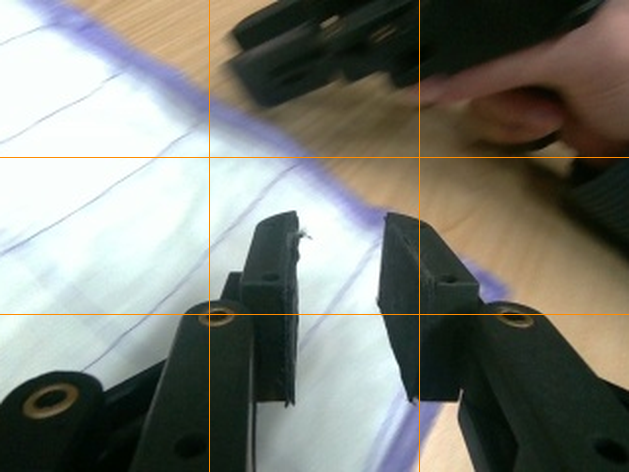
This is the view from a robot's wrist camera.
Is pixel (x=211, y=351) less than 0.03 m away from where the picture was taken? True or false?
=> false
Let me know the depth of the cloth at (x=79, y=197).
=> Its depth is about 0.155 m.
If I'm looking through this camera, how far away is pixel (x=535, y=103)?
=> The camera is 0.176 m from pixel (x=535, y=103).
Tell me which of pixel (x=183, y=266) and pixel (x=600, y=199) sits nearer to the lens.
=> It looks like pixel (x=183, y=266) is nearer.
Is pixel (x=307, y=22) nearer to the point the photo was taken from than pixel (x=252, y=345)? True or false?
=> false
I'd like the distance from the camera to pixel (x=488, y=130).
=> It's about 0.203 m away.
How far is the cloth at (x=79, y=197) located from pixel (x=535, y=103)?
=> It's about 0.183 m.
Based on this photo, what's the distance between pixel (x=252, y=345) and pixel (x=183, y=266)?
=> Straight line: 0.095 m.
